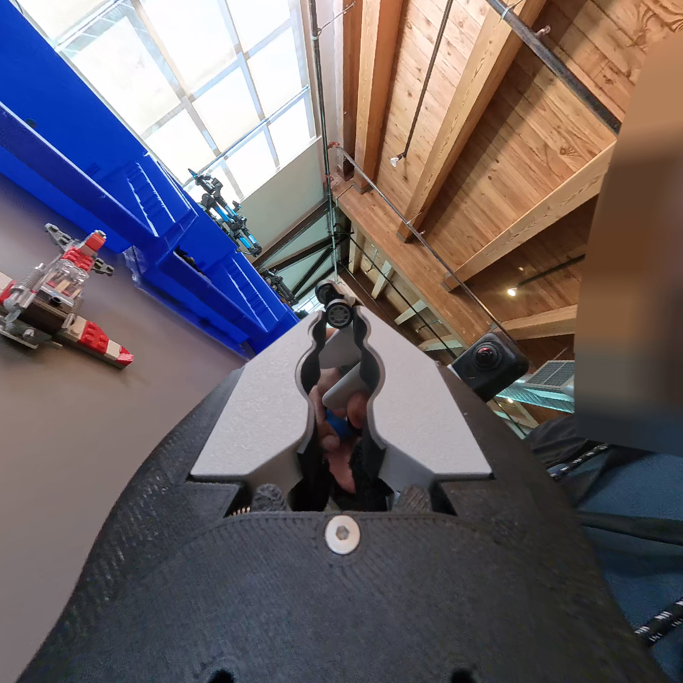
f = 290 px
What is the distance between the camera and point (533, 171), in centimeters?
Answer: Somewhere near 274.3 centimeters.
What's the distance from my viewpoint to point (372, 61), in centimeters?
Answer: That's 297.8 centimeters.
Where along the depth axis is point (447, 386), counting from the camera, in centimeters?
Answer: Approximately 8.7 centimeters.
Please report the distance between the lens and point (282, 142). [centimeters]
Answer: Close to 395.7 centimeters.
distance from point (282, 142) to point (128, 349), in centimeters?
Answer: Roughly 467.9 centimeters.
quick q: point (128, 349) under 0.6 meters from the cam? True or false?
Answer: true
